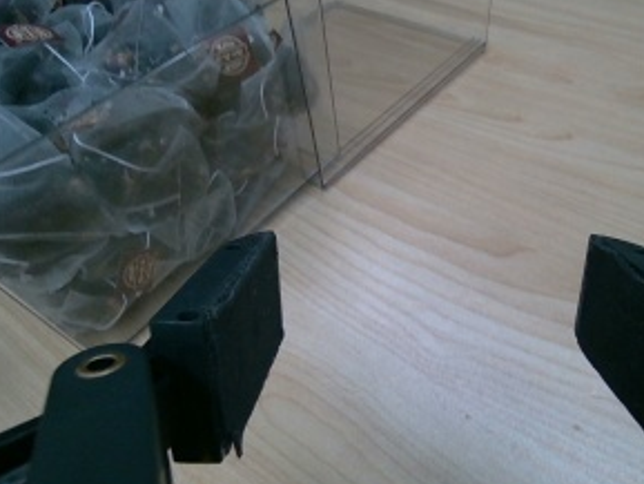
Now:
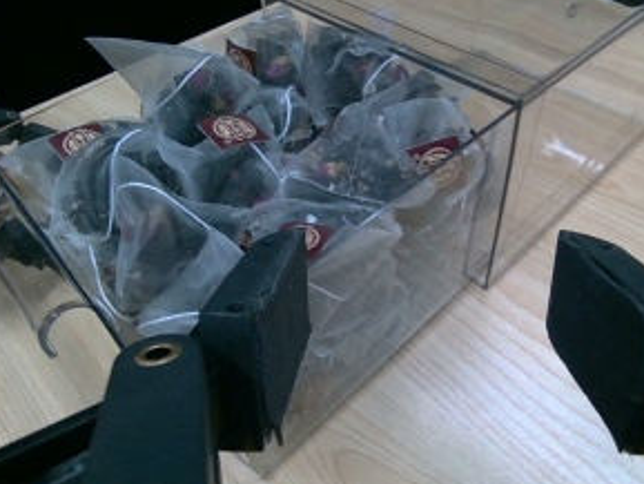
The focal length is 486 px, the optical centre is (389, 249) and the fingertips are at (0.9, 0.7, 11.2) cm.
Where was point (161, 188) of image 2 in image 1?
out of view
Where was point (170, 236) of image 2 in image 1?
out of view
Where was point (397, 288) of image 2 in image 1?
[217, 180]
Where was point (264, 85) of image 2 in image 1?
[68, 3]
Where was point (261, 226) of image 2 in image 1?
[65, 120]
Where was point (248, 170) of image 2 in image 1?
[49, 72]
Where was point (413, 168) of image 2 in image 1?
[202, 55]
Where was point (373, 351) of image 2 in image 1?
[204, 241]
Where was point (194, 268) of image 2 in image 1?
out of view
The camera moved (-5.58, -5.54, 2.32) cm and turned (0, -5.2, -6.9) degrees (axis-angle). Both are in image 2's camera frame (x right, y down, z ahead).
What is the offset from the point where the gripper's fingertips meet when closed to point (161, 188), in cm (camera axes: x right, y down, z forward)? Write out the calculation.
In image 1: out of view, so can't triangulate
Depth ≈ 16.8 cm
Right of the camera = (x − centre x) × depth / focal length = (161 − 389) × 16.8 / 486 = -7.9 cm
Down from the camera = (y − centre y) × depth / focal length = (188 − 249) × 16.8 / 486 = -2.1 cm
Offset = (right, down, depth) − fingertips = (-7.9, -2.1, 16.8) − (0.9, 0.7, 11.2) = (-8.8, -2.8, 5.6) cm
If I closed now, would that point be between the fingertips? no
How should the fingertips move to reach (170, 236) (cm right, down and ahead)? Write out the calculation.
In image 1: out of view, so can't triangulate
Depth ≈ 15.7 cm
Right of the camera = (x − centre x) × depth / focal length = (170 − 389) × 15.7 / 486 = -7.1 cm
Down from the camera = (y − centre y) × depth / focal length = (236 − 249) × 15.7 / 486 = -0.4 cm
Offset = (right, down, depth) − fingertips = (-7.1, -0.4, 15.7) − (0.9, 0.7, 11.2) = (-8.0, -1.1, 4.5) cm
If I closed now, would that point be between the fingertips? no
